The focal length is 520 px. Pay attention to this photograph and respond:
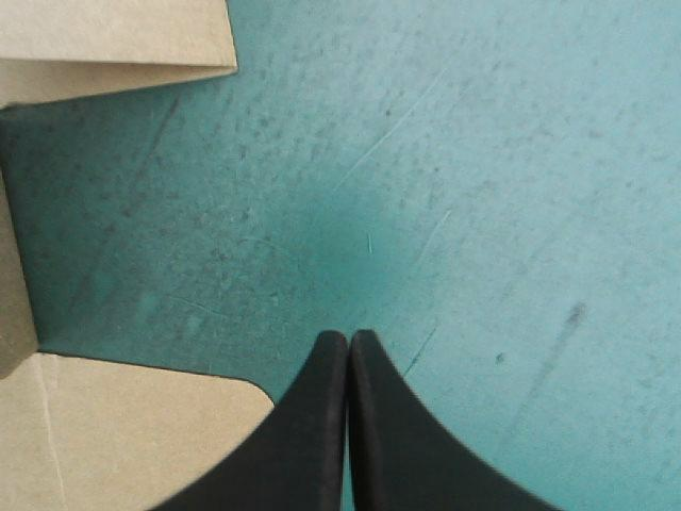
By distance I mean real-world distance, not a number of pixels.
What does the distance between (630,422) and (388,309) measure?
0.393 feet

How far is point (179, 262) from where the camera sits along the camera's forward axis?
8.89 inches

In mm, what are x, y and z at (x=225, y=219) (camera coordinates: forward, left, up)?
(224, 49, 5)

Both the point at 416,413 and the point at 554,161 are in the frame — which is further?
the point at 554,161

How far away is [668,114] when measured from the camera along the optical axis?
22.0 centimetres

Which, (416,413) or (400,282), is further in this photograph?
(400,282)

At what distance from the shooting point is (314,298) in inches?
9.00

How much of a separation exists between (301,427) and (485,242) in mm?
164

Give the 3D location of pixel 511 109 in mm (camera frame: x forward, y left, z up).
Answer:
(219, -71, 51)

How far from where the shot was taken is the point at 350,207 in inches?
8.81

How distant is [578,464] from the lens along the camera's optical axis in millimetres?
239

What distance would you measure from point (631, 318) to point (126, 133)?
230mm

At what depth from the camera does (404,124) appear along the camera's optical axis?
0.220 metres

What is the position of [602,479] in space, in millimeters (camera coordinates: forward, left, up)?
(240, -119, -112)

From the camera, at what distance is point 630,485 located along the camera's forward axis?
0.788ft

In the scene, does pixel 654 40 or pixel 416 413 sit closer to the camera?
pixel 416 413

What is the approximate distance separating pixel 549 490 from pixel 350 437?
179 mm

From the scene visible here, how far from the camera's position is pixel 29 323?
0.225 metres

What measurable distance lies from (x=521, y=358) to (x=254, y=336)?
0.386 ft

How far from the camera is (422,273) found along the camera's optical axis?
228 millimetres

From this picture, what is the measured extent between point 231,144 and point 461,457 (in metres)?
0.174
